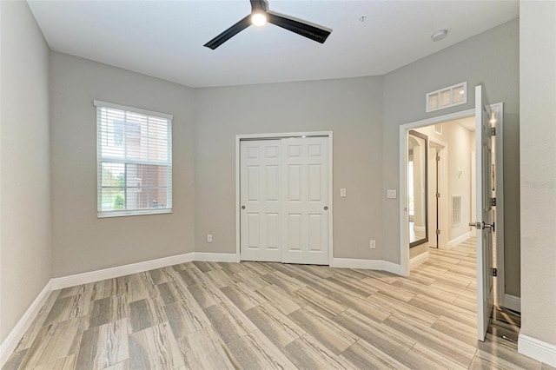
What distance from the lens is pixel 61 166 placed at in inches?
112

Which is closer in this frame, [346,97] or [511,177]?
[511,177]

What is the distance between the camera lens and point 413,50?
2807 mm

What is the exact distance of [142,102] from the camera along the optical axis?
340 centimetres

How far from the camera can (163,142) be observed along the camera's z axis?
3602 millimetres

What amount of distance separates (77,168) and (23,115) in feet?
3.31

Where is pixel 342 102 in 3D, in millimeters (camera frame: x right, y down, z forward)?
(987, -1252, 3535)

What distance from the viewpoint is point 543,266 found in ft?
5.41

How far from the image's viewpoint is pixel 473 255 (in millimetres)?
4098

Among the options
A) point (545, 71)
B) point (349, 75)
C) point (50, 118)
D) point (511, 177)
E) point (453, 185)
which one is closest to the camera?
point (545, 71)

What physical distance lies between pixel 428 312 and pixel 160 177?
149 inches

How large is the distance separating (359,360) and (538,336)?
1300 mm

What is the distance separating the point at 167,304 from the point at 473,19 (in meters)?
4.22

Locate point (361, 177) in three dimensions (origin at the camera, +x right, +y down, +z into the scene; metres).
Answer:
(1.26, -0.11, 3.48)

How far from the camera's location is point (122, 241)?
3.24 metres

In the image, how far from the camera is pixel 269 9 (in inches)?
84.7

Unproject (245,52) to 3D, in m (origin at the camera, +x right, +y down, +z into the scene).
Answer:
(-0.40, -1.63, 2.85)

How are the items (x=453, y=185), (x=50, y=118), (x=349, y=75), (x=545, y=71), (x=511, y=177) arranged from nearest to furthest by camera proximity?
(x=545, y=71), (x=511, y=177), (x=50, y=118), (x=349, y=75), (x=453, y=185)

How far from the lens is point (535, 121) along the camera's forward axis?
65.9 inches

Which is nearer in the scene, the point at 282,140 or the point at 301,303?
the point at 301,303

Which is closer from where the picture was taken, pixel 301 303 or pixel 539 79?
pixel 539 79

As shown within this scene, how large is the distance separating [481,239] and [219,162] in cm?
338

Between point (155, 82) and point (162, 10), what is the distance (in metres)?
1.58
